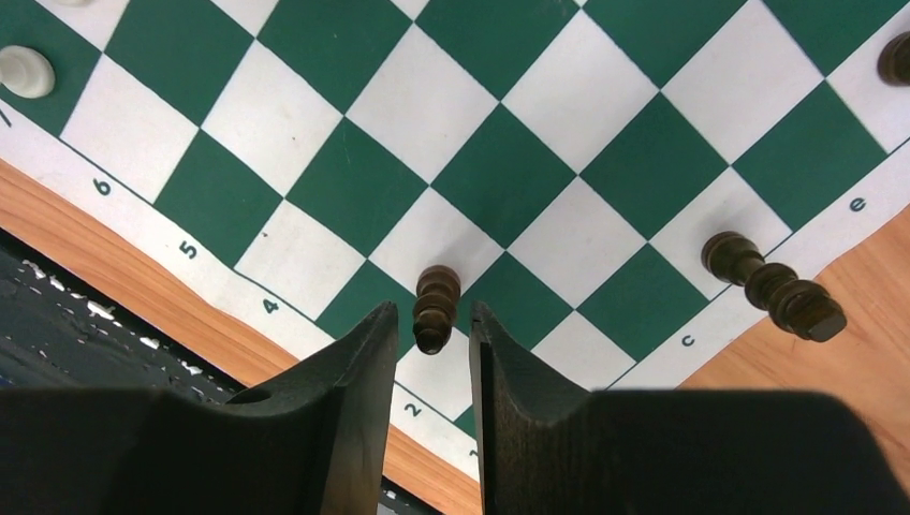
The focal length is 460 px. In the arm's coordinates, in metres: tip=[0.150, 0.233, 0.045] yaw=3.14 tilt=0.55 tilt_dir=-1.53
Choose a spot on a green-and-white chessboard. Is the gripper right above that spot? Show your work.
Green-and-white chessboard: at (320, 145)
Going straight down, the gripper lands at: (432, 315)
Error right in the picture ≈ -0.040 m
Error up in the picture ≈ 0.051 m
Picture right, in the arm's axes = (cos(yaw), sin(yaw)) = (cos(3.14), sin(3.14)) = (-1.000, 0.002)
Picture up, in the arm's axes = (-sin(yaw), cos(yaw)) = (-0.002, -1.000)
Move = error right × picture right + error up × picture up = -0.040 × (-1.000, 0.002) + 0.051 × (-0.002, -1.000) = (0.040, -0.051) m
Target = tip + move = (0.150, 0.233) + (0.040, -0.051) = (0.190, 0.182) m
Distance to move = √(0.040² + (-0.051)²) = 0.065 m
Lined up (within 0.02 m)? 0.065 ≥ 0.02, so no
